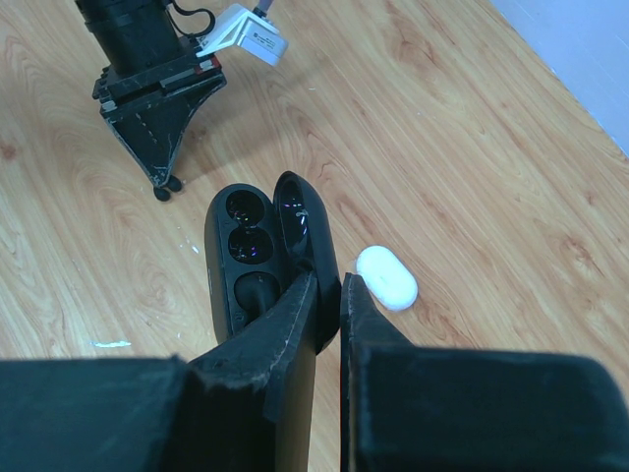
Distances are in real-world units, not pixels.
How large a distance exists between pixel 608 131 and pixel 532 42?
0.151 meters

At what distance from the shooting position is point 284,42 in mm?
359

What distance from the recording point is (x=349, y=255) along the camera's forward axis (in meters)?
0.418

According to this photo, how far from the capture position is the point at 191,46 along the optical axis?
1.122ft

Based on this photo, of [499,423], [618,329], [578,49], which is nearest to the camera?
[499,423]

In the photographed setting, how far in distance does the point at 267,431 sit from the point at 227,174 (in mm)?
383

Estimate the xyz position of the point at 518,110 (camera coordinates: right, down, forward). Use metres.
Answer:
(0.251, -0.154, 0.500)

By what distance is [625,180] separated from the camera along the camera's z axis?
486mm

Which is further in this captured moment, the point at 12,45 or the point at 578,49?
the point at 578,49

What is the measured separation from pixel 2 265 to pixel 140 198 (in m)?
0.125

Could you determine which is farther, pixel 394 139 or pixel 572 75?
pixel 572 75

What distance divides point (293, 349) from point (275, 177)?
0.357 m

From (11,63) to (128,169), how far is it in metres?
0.168

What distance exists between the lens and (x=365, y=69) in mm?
492

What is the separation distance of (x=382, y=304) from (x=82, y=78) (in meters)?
0.383

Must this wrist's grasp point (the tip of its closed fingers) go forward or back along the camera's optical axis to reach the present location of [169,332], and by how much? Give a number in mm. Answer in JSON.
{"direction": "forward", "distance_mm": 229}

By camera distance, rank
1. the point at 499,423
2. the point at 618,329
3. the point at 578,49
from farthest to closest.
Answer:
the point at 578,49 > the point at 618,329 > the point at 499,423

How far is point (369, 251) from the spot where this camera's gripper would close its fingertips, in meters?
0.257

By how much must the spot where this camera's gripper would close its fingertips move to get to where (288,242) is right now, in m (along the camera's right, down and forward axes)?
(-0.013, -0.015, 0.000)

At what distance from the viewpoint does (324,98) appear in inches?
18.59

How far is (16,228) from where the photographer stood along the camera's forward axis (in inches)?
15.44

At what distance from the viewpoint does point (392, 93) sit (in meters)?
0.486

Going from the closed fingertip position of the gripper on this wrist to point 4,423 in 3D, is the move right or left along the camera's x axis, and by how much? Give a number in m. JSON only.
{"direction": "left", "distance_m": 0.027}

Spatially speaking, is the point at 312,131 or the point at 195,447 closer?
the point at 195,447

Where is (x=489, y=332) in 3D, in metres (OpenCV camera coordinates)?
(0.175, 0.096, 0.409)

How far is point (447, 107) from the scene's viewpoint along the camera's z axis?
1.604 feet

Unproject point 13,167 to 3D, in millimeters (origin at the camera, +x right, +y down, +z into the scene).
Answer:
(-280, -64, 409)
